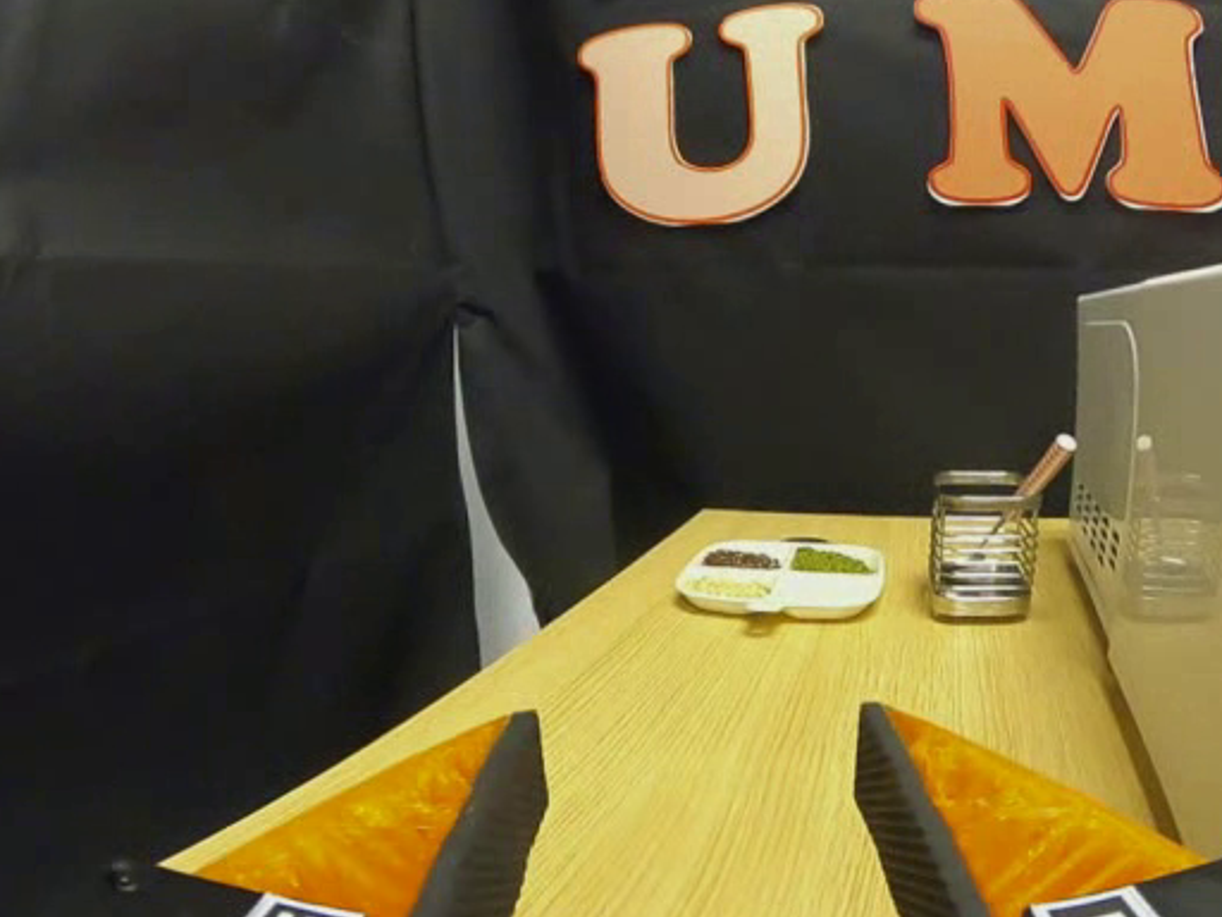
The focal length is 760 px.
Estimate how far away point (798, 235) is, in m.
0.88
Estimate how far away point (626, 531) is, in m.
1.10
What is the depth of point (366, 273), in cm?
85.1
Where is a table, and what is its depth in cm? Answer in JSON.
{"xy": [710, 865], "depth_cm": 23.9}
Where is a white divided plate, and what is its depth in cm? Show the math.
Position in the image: (781, 576)
Edges: (676, 579), (884, 579)
Size in the image = 884 - 676 = 208 px
True size ≈ 16.4 cm
Distance = focal length * true size / size in the image = 760 * 16.4 / 208 = 59.9 cm
